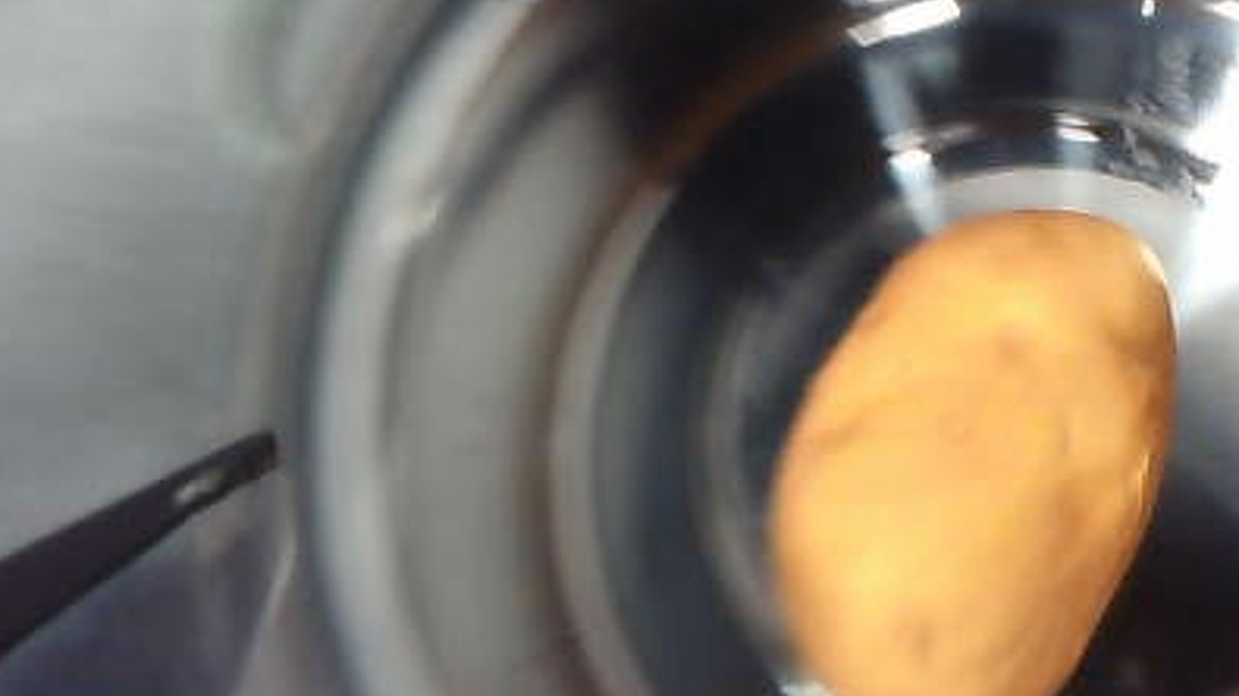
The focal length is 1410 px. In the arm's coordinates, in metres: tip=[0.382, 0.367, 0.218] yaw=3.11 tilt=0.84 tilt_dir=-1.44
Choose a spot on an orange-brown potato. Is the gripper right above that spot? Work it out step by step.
Orange-brown potato: at (973, 468)
Where the gripper would land: (881, 637)
Error right in the image: about 0.015 m
Error up in the image: about 0.023 m
Image right, in the arm's axes = (cos(yaw), sin(yaw)) = (cos(3.11), sin(3.11)) = (-1.000, 0.032)
Image up, in the arm's axes = (-sin(yaw), cos(yaw)) = (-0.032, -1.000)
Move = error right * image right + error up * image up = 0.015 * (-1.000, 0.032) + 0.023 * (-0.032, -1.000) = (-0.016, -0.023) m
Target = tip + move = (0.382, 0.367) + (-0.016, -0.023) = (0.366, 0.344) m
Length of the move = sqrt((-0.016)^2 + (-0.023)^2) = 0.028 m
Lined up (within 0.02 m)? 0.028 >= 0.02, so no
